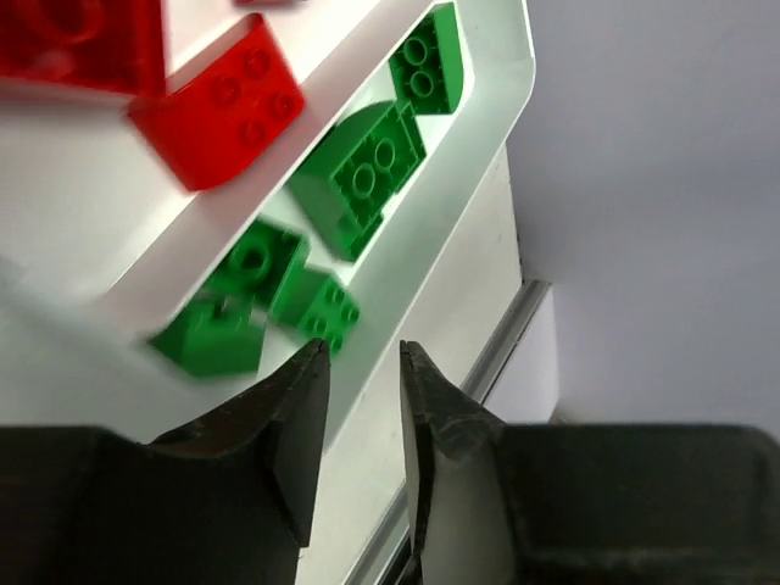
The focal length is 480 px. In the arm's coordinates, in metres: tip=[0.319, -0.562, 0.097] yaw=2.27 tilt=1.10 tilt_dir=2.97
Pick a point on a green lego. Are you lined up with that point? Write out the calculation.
Green lego: pixel (427, 66)
Going straight down, the gripper lands at: (267, 325)
Gap right in the picture: about 0.116 m
Gap up in the picture: about 0.104 m
Picture right, in the arm's axes = (cos(yaw), sin(yaw)) = (cos(2.27), sin(2.27)) = (-0.644, 0.765)
Picture up, in the arm's axes = (-sin(yaw), cos(yaw)) = (-0.765, -0.644)
Move = gap right * picture right + gap up * picture up = 0.116 * (-0.644, 0.765) + 0.104 * (-0.765, -0.644) = (-0.154, 0.022) m
New position = tip + move = (0.319, -0.562) + (-0.154, 0.022) = (0.165, -0.540) m
Distance to move = sqrt((-0.154)^2 + 0.022^2) = 0.156 m
Lined up (within 0.02 m)? 0.156 >= 0.02, so no
